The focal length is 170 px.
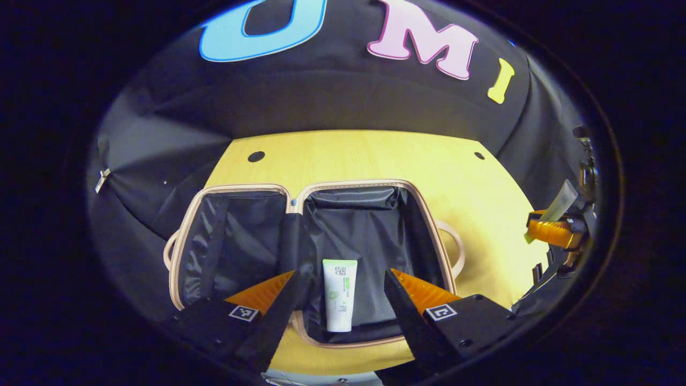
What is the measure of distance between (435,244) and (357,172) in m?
0.26

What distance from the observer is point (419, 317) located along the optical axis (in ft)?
0.21

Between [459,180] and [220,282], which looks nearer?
[220,282]

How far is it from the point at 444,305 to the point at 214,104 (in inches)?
22.49

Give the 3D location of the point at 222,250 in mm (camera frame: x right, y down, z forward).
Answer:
(-219, 113, 244)

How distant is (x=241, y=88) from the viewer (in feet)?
0.91

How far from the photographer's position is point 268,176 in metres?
0.39

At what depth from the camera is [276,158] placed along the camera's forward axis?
0.43m

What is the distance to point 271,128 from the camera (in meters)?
0.43

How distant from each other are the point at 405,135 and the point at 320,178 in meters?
0.37

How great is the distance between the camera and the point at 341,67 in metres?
0.28

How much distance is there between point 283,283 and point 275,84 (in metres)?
0.43

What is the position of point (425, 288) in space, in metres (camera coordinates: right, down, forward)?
(0.061, 0.077, 0.098)

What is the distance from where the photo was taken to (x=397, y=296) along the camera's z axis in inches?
3.84

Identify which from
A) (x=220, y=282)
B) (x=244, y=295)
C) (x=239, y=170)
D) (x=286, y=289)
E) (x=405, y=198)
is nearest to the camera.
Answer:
(x=244, y=295)

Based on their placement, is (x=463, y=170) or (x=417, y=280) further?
(x=463, y=170)

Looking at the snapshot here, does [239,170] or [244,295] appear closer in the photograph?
[244,295]

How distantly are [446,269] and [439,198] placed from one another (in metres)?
0.23

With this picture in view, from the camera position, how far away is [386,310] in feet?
0.68

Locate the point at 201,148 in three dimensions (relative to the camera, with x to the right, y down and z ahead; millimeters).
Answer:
(-469, -178, 406)

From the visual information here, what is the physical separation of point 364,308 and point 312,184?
0.852 ft

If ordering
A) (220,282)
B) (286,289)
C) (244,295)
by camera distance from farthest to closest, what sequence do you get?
(220,282) → (286,289) → (244,295)

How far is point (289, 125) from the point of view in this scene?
43.1cm
